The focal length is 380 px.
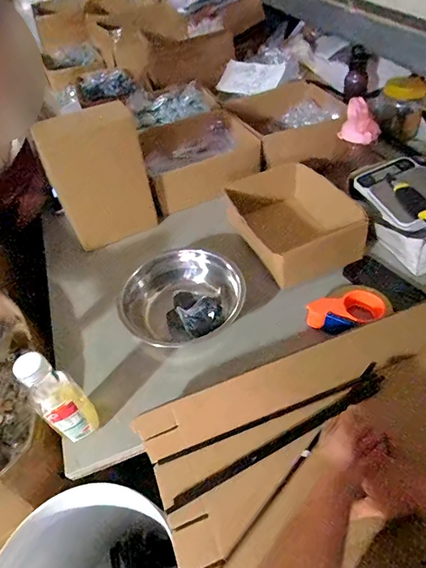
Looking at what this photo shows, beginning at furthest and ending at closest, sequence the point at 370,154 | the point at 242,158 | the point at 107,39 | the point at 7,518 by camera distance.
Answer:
the point at 107,39
the point at 242,158
the point at 370,154
the point at 7,518

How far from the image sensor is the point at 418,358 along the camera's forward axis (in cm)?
64.4

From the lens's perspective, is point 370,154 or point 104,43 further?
point 104,43

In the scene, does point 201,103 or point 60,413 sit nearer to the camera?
point 60,413

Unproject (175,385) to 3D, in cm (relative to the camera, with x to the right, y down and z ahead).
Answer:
(-7.0, 18.7, 69.6)

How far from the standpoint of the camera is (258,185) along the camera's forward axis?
1.116m

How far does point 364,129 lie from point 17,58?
848 millimetres

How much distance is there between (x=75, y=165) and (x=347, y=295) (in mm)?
684

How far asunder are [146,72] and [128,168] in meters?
0.794

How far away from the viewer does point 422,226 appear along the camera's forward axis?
2.579 feet

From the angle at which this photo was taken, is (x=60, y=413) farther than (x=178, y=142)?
No

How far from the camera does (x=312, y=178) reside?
98.6 cm

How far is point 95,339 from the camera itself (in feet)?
2.588

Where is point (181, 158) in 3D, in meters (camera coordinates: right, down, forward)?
(-0.106, -0.417, 1.251)

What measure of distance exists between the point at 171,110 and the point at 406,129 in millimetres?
806

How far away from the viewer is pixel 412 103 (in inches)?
46.25

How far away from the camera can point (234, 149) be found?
3.626 ft

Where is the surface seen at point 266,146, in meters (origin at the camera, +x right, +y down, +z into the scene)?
(0.150, -0.383, 1.048)

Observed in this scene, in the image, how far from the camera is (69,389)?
59.1 cm

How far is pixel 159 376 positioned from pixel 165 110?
3.371 ft

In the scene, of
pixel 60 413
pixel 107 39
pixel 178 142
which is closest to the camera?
pixel 60 413

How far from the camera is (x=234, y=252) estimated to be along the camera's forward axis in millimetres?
941

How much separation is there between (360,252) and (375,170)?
21.7 cm
